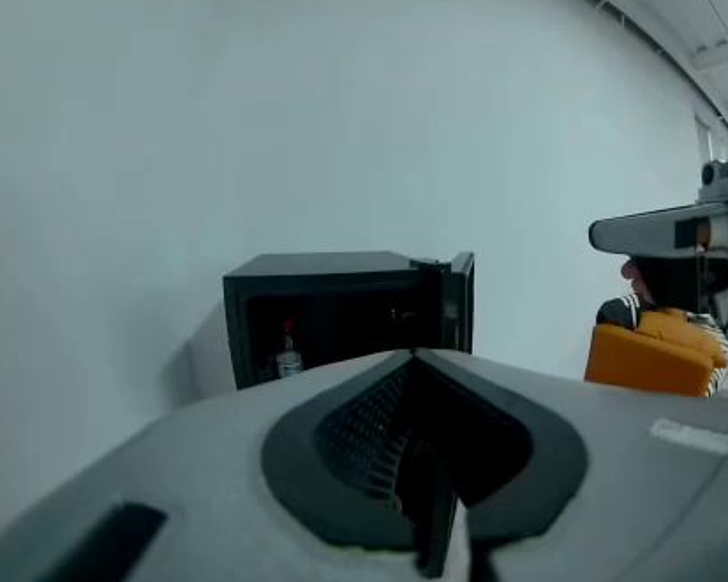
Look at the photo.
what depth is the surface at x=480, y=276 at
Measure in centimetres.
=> 93.2 centimetres
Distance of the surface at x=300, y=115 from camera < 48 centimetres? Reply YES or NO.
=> NO
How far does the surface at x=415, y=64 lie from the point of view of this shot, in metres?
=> 0.691 metres
